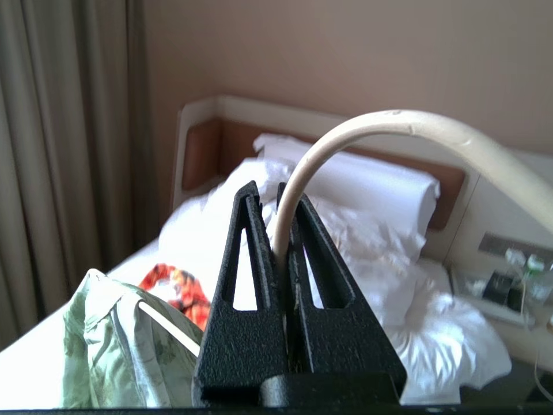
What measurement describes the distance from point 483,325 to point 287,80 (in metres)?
1.19

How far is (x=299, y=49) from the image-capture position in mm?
1596

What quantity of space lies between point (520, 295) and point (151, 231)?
190.9 centimetres

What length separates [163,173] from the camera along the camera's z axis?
6.780 ft

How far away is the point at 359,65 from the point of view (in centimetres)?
154.5

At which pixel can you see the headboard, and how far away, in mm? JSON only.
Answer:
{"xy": [217, 150], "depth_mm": 1786}

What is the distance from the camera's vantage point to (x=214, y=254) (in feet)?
3.80

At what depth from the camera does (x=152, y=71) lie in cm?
185.5

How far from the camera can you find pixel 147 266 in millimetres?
1340

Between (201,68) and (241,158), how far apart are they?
0.48 m

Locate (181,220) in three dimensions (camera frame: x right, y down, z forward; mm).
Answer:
(-364, 48, 1381)

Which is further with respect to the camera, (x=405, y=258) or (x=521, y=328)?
(x=521, y=328)

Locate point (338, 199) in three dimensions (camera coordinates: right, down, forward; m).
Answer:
(0.236, -0.034, 1.472)

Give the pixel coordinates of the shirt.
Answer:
(113, 345)

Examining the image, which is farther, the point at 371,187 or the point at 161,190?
the point at 161,190

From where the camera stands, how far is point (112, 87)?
6.091 ft

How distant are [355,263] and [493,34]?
0.99 m

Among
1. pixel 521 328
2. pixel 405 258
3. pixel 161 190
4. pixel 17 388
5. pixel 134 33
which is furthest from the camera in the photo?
pixel 161 190

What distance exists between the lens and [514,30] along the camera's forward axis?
4.469ft
